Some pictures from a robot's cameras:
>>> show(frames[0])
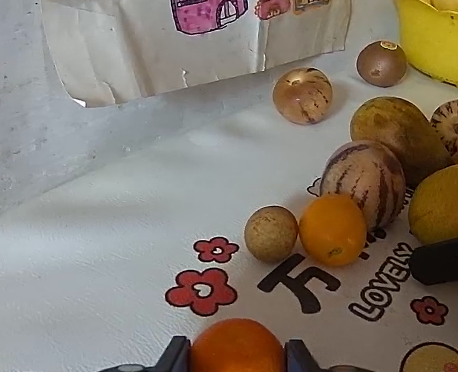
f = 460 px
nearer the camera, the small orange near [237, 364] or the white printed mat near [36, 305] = small orange
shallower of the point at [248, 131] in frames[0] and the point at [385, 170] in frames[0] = point at [385, 170] in frames[0]
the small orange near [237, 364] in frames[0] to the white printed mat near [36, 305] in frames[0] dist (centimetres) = 11
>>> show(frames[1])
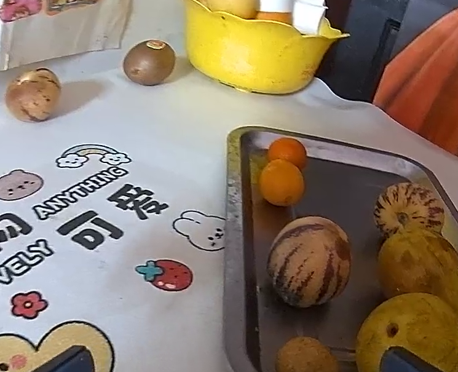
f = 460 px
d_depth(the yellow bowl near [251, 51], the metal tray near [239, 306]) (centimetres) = 27
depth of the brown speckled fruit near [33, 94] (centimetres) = 35
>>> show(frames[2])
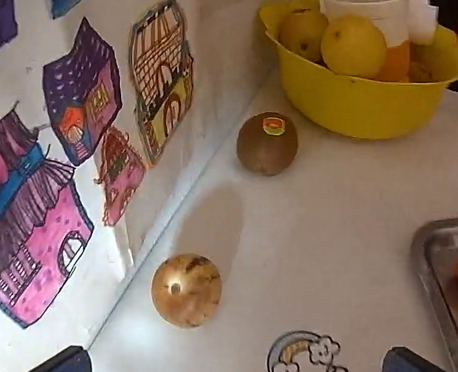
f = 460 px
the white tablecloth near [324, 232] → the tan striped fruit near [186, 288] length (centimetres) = 14
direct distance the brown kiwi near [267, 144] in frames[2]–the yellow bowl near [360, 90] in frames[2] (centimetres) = 9
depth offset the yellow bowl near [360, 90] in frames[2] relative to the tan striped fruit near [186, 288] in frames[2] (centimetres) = 9
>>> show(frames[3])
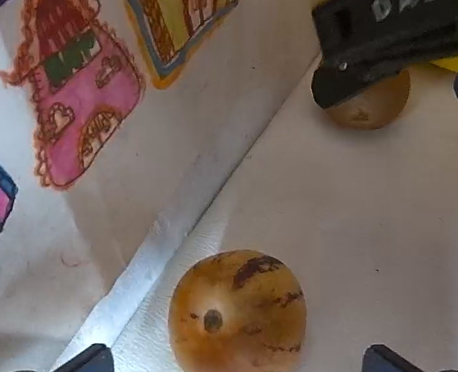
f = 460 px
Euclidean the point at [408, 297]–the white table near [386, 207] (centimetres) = 5
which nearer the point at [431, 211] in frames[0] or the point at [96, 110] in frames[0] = point at [431, 211] in frames[0]
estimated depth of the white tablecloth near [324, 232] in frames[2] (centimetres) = 37
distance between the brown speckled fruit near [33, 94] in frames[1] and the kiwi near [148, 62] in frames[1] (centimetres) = 16
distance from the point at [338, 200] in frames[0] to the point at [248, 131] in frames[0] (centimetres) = 15
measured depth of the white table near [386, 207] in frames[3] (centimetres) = 21
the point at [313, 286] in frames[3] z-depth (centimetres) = 18
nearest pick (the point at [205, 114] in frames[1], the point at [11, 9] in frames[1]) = point at [11, 9] in frames[1]
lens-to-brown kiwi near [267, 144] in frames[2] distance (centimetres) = 40
